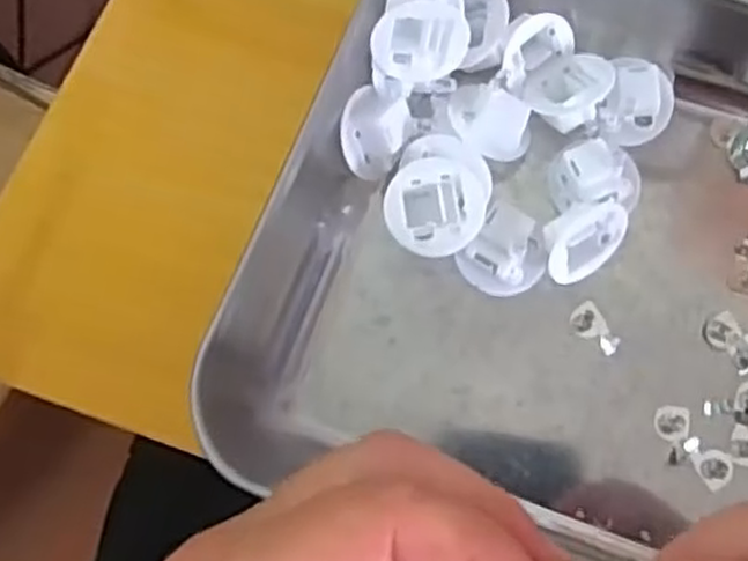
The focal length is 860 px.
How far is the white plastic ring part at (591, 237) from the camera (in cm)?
29.4
